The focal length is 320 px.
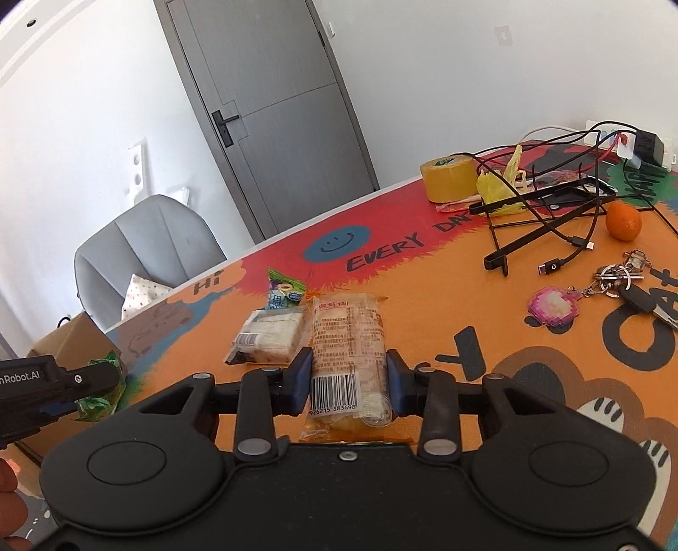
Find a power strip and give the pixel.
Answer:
(597,133)

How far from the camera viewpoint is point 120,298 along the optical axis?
0.76 m

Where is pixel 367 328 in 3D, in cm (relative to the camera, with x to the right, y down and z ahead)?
(0.9, 2.2, 13.9)

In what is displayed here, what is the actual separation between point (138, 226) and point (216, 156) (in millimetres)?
982

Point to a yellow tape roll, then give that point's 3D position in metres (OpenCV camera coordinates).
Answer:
[448, 178], at (0.136, -0.136, 0.397)

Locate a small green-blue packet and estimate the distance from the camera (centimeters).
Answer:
(284,292), 30.6 centimeters

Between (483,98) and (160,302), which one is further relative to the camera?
(483,98)

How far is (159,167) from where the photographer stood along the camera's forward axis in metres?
1.55

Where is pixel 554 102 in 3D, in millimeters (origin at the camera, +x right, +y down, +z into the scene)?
(454, -391, 507)

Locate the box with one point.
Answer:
(71, 343)

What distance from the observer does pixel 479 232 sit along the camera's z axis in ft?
1.09

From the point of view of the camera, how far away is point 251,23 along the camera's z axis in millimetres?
1323

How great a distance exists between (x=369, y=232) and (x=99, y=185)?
1943mm

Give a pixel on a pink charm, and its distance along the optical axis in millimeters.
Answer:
(554,307), 206 millimeters

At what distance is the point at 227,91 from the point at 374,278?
1.73 m

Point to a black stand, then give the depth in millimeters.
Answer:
(523, 247), 281 millimeters

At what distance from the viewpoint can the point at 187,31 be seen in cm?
122.1

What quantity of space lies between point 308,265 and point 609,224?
358mm

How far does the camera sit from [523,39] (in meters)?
0.47

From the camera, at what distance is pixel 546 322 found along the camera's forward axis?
7.88 inches

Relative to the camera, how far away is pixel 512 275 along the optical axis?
25.7 cm

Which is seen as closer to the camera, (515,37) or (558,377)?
(558,377)

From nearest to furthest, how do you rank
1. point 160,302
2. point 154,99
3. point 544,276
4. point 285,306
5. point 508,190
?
point 544,276, point 285,306, point 508,190, point 160,302, point 154,99
